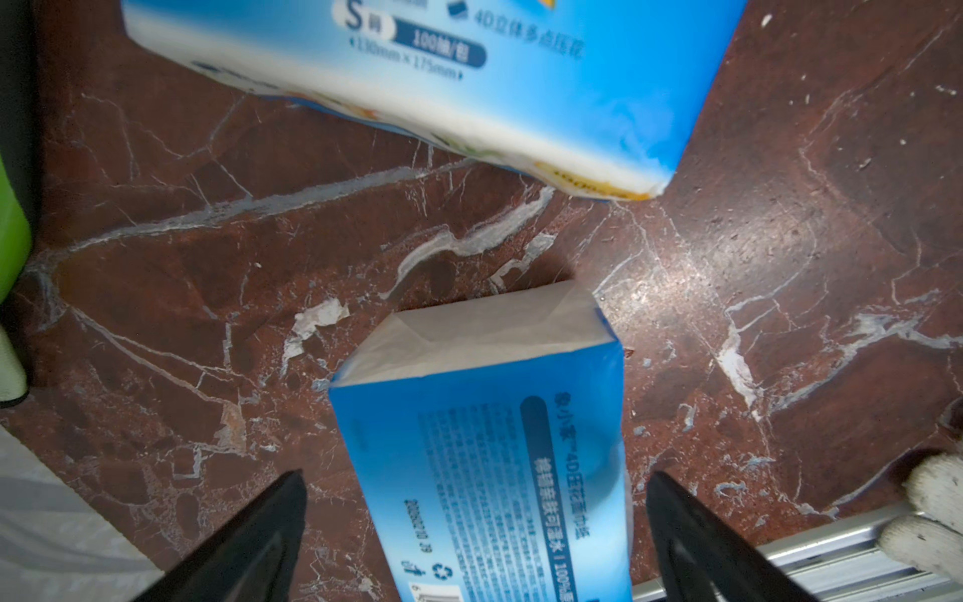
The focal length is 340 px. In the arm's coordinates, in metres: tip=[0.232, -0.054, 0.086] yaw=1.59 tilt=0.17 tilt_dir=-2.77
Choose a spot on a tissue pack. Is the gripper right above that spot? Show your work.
Tissue pack: at (483, 442)
Going straight down, the gripper lands at: (481, 471)
Error right in the image: about 0.001 m
Error up in the image: about 0.009 m
Image right, in the arm's axes = (cos(yaw), sin(yaw)) = (cos(1.59), sin(1.59)) = (-0.019, 1.000)
Image up, in the arm's axes = (-sin(yaw), cos(yaw)) = (-1.000, -0.019)
Move = error right * image right + error up * image up = 0.001 * (-0.019, 1.000) + 0.009 * (-1.000, -0.019) = (-0.009, 0.001) m
Goal = tip + move = (0.232, -0.054) + (-0.009, 0.001) = (0.223, -0.053) m
Length of the move = sqrt((-0.009)^2 + 0.001^2) = 0.009 m
Lined up (within 0.02 m)? 0.009 < 0.02, so yes
